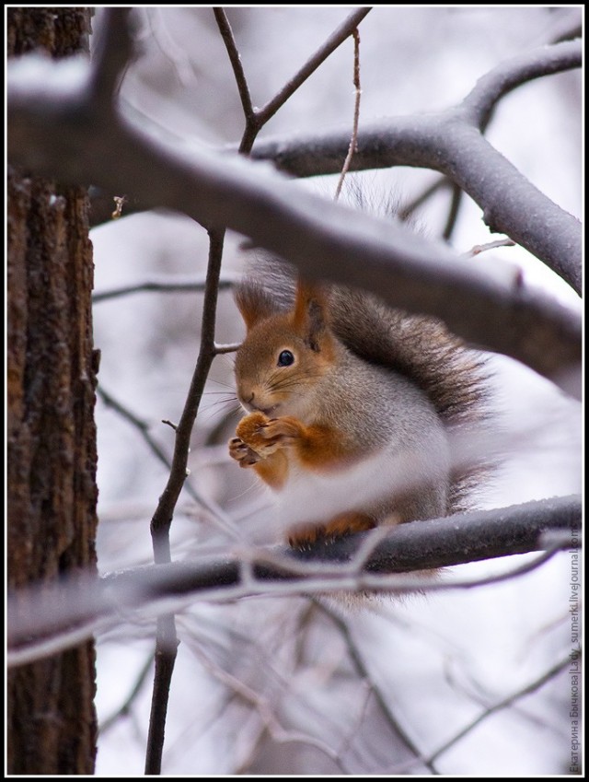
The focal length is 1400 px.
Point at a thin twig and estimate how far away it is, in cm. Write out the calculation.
Pixel: (171, 502)
Edges: (145, 771), (212, 233)
Size in pixels = sqrt((212 - 145)^2 + (771 - 233)^2) = 542 px
True size ≈ 31.4 cm
Depth = focal length * true size / size in pixels = 1400 * 31.4 / 542 = 81.1 cm
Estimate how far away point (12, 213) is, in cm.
68.2
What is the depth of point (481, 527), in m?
0.772
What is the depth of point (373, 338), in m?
1.111
